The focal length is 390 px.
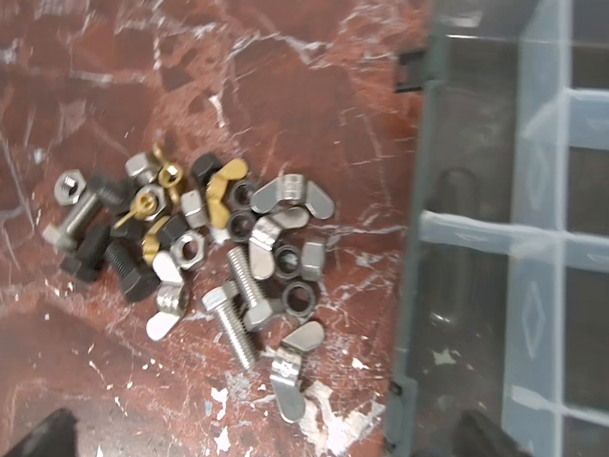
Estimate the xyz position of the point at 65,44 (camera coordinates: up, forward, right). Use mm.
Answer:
(154, 319, -216)

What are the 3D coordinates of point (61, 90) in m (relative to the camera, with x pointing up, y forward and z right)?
(0.111, 0.309, -0.212)

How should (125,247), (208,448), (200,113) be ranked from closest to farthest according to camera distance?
(208,448)
(125,247)
(200,113)

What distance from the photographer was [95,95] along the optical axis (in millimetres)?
305

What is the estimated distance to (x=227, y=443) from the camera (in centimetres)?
24.5

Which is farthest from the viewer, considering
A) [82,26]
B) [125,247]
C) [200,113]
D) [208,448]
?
[82,26]

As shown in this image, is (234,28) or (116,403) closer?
(116,403)

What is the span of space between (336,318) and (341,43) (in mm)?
191

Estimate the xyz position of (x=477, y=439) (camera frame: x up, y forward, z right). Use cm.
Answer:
(-4.3, 9.3, 3.7)

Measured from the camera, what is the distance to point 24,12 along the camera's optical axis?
33.0 cm

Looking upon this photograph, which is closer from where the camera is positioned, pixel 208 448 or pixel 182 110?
pixel 208 448

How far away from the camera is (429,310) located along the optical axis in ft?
0.825

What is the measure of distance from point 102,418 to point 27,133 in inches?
8.80

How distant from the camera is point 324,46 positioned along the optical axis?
0.975ft

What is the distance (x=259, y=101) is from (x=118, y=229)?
0.136m

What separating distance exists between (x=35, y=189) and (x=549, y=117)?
359mm

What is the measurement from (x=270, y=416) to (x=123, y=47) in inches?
11.65

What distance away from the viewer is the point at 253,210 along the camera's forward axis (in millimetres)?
261

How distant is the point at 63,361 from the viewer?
262 mm

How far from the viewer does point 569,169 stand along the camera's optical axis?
0.862 ft

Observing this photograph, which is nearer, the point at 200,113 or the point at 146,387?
the point at 146,387

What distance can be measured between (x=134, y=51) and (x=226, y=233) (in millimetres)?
174

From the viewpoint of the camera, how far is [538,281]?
216 millimetres
